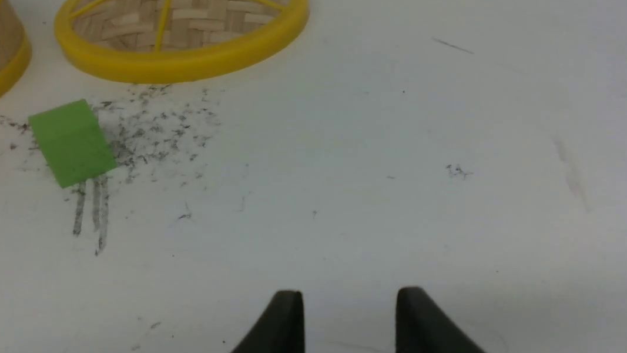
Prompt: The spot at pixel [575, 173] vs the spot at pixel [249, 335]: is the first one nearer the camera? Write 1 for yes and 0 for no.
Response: 0

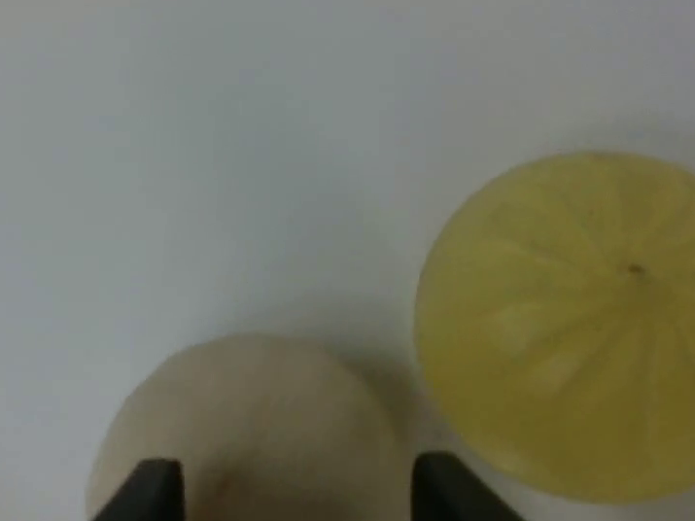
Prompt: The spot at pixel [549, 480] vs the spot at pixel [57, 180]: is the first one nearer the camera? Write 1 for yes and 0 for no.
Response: 1

